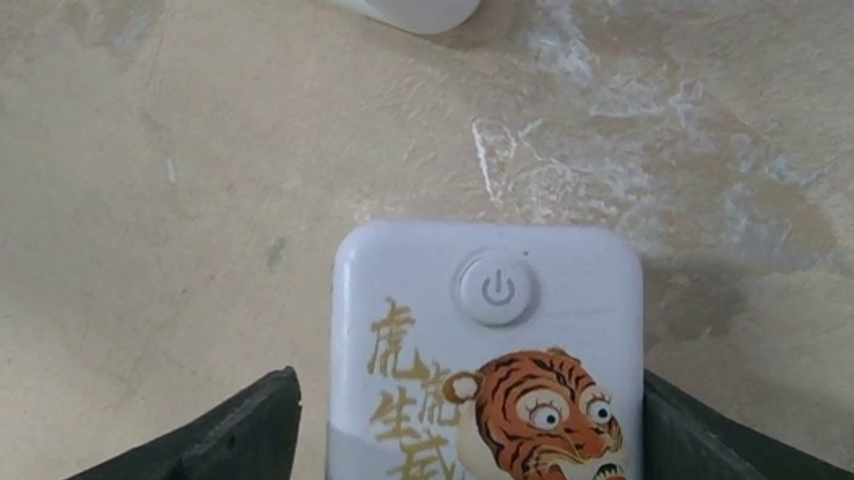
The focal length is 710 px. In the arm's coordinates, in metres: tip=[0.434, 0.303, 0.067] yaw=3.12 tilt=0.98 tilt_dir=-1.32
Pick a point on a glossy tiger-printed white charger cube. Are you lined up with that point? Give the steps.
Glossy tiger-printed white charger cube: pixel (487, 313)
Spot straight below the gripper: (460, 371)
Error right in the picture ≈ 0.016 m
Error up in the picture ≈ 0.011 m
Picture right, in the arm's axes = (cos(yaw), sin(yaw)) = (cos(3.12), sin(3.12)) = (-1.000, 0.022)
Picture up, in the arm's axes = (-sin(yaw), cos(yaw)) = (-0.022, -1.000)
Move = error right × picture right + error up × picture up = 0.016 × (-1.000, 0.022) + 0.011 × (-0.022, -1.000) = (-0.016, -0.011) m
Goal = tip + move = (0.434, 0.303) + (-0.016, -0.011) = (0.418, 0.292) m
Length of the move = √((-0.016)² + (-0.011)²) = 0.019 m
Lined up (within 0.02 m)? 0.019 < 0.02, so yes
